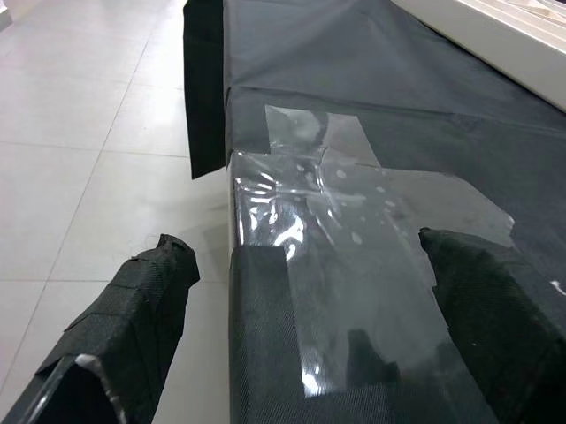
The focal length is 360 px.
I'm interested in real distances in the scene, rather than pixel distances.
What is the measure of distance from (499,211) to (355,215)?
2.96 inches

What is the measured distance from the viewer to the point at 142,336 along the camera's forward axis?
0.069 meters

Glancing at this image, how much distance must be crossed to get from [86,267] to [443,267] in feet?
3.159

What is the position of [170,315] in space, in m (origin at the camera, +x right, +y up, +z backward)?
(-0.028, -0.024, -0.083)

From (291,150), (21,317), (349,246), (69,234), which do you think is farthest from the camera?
(69,234)

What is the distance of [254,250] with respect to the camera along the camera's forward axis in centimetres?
12.7

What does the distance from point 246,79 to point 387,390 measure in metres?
0.192

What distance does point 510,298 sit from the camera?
0.068m

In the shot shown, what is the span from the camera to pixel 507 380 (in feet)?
0.224

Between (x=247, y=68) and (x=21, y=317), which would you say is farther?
(x=21, y=317)

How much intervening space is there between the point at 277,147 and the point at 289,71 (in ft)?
0.313

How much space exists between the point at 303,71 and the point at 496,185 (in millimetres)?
143

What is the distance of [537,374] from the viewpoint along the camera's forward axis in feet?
0.200

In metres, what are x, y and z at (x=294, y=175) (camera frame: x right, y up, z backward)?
(0.002, 0.017, -0.164)

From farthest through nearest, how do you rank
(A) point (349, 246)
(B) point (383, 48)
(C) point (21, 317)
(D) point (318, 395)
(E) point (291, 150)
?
1. (C) point (21, 317)
2. (B) point (383, 48)
3. (E) point (291, 150)
4. (A) point (349, 246)
5. (D) point (318, 395)

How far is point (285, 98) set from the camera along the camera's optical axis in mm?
217

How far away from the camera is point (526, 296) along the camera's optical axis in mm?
65

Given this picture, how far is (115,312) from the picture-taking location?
65 millimetres

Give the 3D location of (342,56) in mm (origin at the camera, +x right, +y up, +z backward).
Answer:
(42, 126, -287)

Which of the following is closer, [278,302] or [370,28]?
[278,302]

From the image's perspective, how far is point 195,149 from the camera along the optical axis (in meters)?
0.927

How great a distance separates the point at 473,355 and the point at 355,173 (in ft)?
0.350

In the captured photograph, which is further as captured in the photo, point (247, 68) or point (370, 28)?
point (370, 28)
